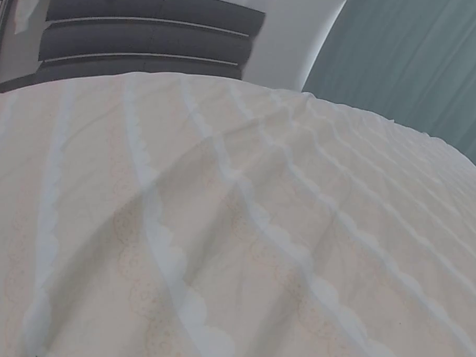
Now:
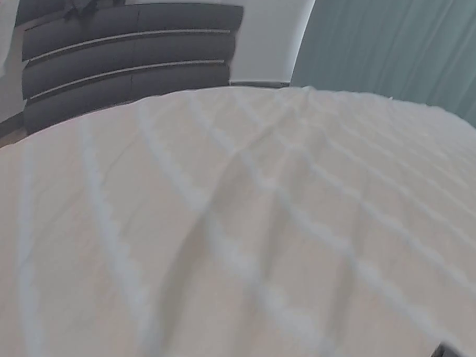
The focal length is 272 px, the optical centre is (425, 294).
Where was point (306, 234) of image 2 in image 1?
[257, 236]
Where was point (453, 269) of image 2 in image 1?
[433, 303]
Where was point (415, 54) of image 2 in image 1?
[424, 85]
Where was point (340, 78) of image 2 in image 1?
[349, 100]
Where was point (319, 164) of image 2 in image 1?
[298, 166]
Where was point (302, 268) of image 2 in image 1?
[239, 276]
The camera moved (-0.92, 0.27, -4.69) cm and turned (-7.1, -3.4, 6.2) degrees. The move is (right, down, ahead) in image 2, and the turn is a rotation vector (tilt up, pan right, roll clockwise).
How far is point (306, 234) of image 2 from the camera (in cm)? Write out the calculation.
In image 1: (257, 236)
Lens distortion: too large to triangulate
Depth ≈ 21.0 cm
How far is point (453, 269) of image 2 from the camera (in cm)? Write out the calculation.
In image 1: (433, 303)
Lens distortion: small
Without the rotation = (433, 303) rotated by (7.1, 3.4, -6.2) degrees = (448, 267)
Parallax in x = 448 - 453 = -5 px, too small to triangulate
Depth ≈ 27.2 cm
